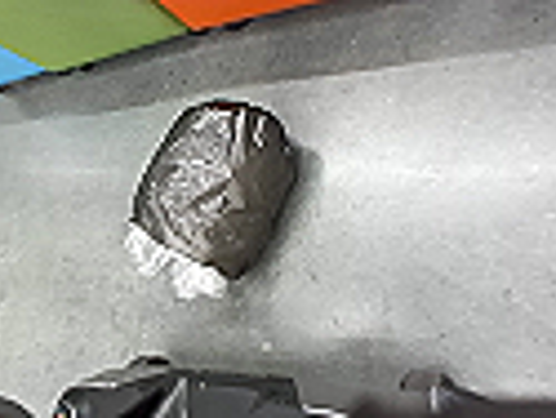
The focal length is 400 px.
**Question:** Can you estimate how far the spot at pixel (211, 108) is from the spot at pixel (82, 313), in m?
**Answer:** ~0.750 metres.

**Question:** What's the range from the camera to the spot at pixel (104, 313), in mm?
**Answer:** ~1074 millimetres.

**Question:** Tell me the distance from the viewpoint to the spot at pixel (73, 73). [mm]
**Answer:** ~1388 millimetres.

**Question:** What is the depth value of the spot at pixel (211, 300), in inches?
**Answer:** ~36.0 inches.

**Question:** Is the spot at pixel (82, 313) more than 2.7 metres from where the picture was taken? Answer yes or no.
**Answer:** No.

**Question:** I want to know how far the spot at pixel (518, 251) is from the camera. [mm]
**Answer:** ~666 millimetres.

